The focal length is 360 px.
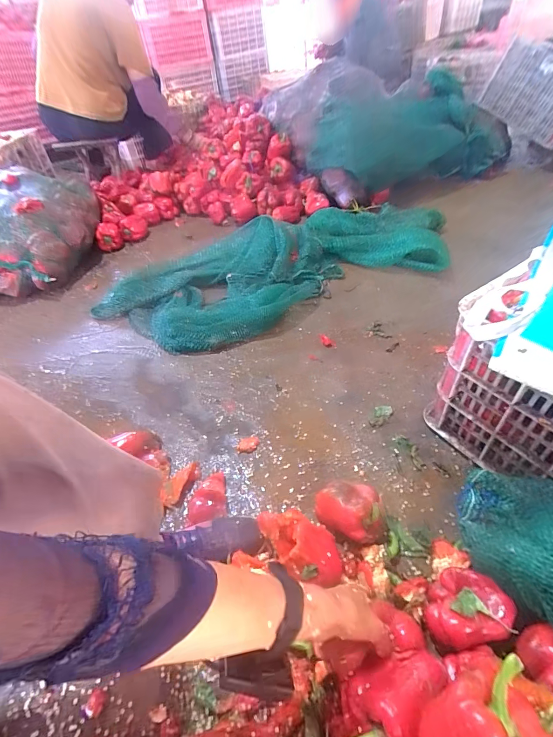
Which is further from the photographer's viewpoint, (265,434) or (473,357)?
(265,434)

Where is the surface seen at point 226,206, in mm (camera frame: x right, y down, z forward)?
(-199, -648, 1426)

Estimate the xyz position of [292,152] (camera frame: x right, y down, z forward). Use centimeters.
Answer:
(6.4, -86.3, 142.3)

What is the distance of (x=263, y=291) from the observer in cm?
98.1

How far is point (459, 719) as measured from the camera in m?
0.293

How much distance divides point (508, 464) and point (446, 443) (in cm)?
10.3

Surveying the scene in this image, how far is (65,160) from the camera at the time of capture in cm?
178.1

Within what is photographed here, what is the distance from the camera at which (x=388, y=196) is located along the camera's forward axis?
1.433 meters

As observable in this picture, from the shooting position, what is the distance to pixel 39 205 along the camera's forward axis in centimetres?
118.3

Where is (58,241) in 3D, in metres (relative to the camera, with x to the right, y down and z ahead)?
(-0.767, -0.446, 1.252)

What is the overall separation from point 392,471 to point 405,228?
86.3 centimetres

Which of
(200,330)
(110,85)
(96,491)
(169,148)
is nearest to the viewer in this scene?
(96,491)

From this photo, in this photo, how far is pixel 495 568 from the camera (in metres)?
0.454

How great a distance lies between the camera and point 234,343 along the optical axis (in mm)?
910

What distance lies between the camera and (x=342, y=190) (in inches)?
53.93

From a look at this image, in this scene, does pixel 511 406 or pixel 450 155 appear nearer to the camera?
pixel 511 406

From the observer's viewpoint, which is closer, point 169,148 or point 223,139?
point 223,139

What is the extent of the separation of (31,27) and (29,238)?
3.402ft

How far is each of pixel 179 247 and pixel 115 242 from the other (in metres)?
0.227

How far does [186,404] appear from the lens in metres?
0.796

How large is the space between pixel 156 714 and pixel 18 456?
1.278 feet

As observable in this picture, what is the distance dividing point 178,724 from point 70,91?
6.567ft

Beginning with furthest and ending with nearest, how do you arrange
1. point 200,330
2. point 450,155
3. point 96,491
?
point 450,155, point 200,330, point 96,491
